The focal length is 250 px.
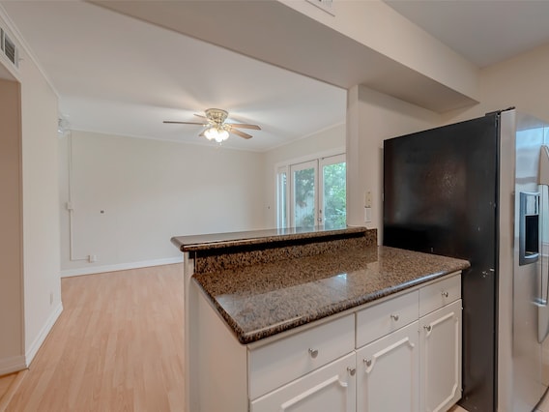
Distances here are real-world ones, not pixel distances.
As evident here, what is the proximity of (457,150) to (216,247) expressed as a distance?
1512mm

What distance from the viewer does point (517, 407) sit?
131cm

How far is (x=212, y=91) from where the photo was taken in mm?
2679

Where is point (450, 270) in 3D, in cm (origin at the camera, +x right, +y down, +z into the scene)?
(96, 35, 129)

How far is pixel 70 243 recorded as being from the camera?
4270mm

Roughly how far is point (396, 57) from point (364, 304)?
1.50 meters

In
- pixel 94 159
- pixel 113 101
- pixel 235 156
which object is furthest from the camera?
pixel 235 156

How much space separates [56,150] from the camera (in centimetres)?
271

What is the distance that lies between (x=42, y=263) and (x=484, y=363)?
343cm

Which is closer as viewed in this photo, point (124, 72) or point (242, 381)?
point (242, 381)

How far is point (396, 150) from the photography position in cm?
184

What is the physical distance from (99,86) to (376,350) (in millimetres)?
3325

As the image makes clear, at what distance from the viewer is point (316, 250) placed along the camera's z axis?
62.2 inches

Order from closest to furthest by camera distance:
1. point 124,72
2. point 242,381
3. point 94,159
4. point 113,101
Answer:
point 242,381, point 124,72, point 113,101, point 94,159

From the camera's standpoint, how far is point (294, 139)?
486 cm

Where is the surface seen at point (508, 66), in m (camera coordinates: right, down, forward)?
(1.94, -1.15, 1.95)

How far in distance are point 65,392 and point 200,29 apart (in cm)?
241

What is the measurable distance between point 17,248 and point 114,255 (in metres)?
2.85

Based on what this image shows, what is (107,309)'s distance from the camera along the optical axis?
3004 mm

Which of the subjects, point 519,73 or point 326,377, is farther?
point 519,73

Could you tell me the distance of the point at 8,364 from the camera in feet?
6.23

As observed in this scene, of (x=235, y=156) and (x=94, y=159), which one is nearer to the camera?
(x=94, y=159)

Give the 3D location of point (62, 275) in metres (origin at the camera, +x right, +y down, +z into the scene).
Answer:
(-3.45, 1.13, 4.22)
